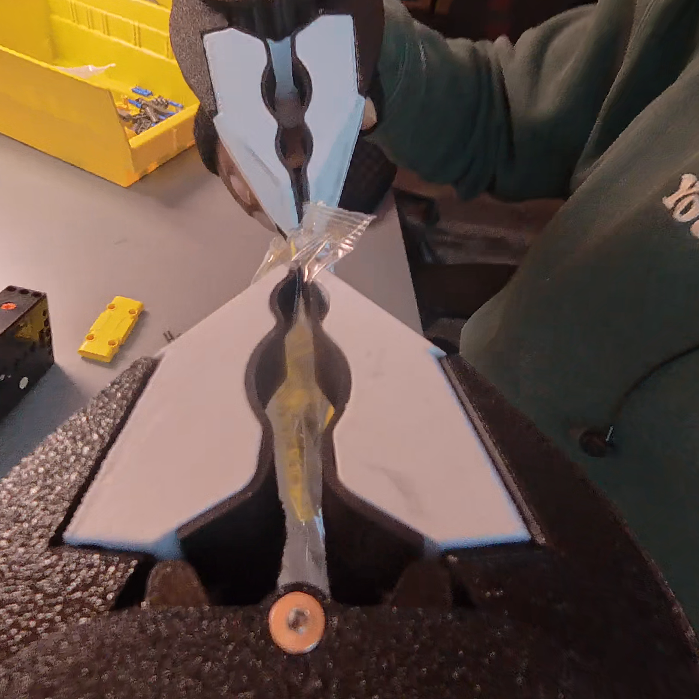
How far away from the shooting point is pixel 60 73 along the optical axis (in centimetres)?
37.1

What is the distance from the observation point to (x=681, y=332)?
235 millimetres

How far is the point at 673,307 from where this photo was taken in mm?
240

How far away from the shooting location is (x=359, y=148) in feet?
1.852

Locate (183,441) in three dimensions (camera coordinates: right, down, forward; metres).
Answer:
(-0.027, 0.014, 0.078)

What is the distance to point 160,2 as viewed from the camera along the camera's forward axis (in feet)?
2.044

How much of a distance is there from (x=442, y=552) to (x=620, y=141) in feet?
1.057

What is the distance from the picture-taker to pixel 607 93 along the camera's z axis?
0.351m

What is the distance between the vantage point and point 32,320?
0.274 meters

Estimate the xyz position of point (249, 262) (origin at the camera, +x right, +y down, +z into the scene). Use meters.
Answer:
(-0.093, -0.081, 0.425)

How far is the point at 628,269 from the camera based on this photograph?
0.262 metres

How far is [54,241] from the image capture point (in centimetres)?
38.5

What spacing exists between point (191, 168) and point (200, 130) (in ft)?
1.053

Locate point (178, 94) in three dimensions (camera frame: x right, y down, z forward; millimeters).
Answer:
(-217, -322, 566)
